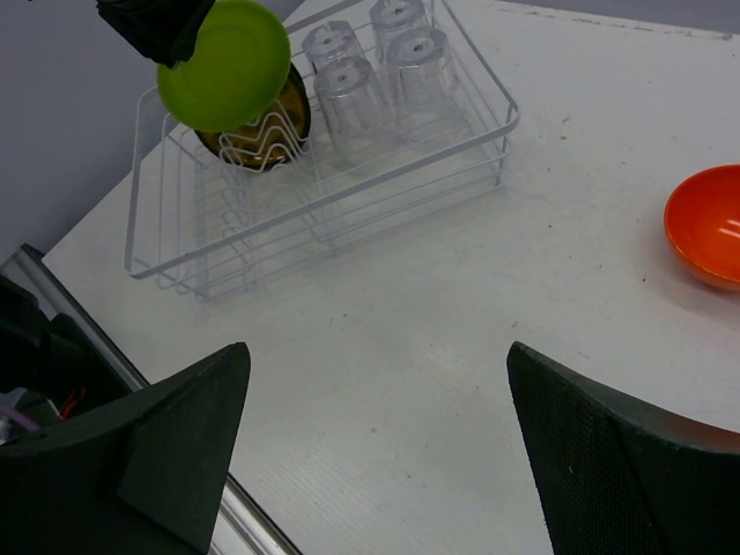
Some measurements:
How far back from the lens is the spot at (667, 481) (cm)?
6.6 cm
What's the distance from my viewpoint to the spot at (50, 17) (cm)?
59.5 cm
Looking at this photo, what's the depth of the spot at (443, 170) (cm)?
52.4 cm
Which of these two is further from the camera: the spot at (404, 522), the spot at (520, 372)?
The spot at (404, 522)
